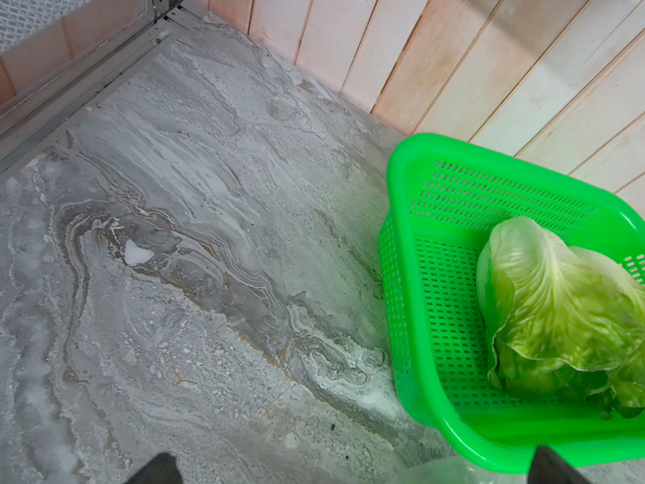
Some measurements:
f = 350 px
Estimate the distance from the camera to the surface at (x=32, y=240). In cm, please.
Approximately 26.8 cm.

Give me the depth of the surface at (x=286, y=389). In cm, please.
Roughly 26.8 cm from the viewpoint.

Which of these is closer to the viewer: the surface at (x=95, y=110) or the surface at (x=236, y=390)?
Looks like the surface at (x=236, y=390).

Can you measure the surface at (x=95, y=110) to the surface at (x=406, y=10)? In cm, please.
It comes to 31.7 cm.

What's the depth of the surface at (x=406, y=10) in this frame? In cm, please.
About 38.1 cm from the camera.

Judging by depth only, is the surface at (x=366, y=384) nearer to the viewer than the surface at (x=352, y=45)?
Yes.

